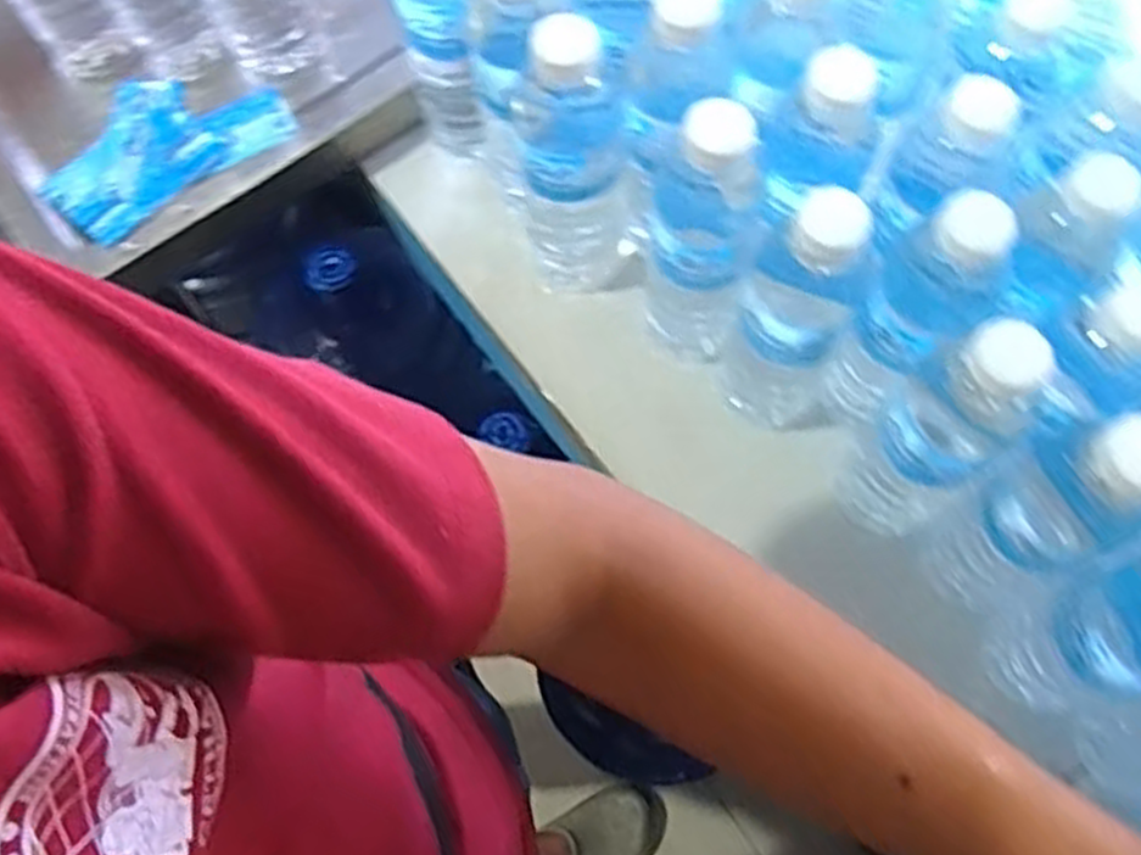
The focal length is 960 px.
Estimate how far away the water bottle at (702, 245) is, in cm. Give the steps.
Opposite edges: (729, 97), (680, 356)
Actual size ≈ 14.7 cm
Apparent size = √((729 - 680)² + (356 - 97)²) = 264 px
Depth = focal length · actual size / apparent size = 960 · 14.7 / 264 = 53.5 cm
